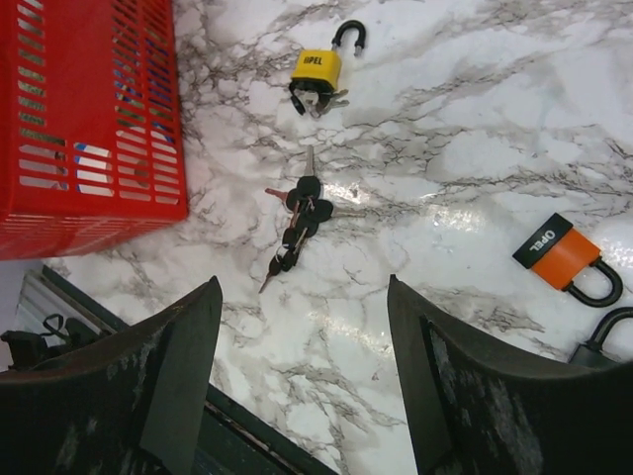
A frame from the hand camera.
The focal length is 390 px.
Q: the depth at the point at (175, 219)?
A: 506 mm.
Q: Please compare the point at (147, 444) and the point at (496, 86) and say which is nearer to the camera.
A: The point at (147, 444).
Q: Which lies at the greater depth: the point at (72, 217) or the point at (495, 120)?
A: The point at (72, 217).
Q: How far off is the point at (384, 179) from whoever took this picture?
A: 386 mm.
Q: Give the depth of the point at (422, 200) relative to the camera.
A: 365 mm.
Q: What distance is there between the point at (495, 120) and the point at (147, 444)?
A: 350 mm.
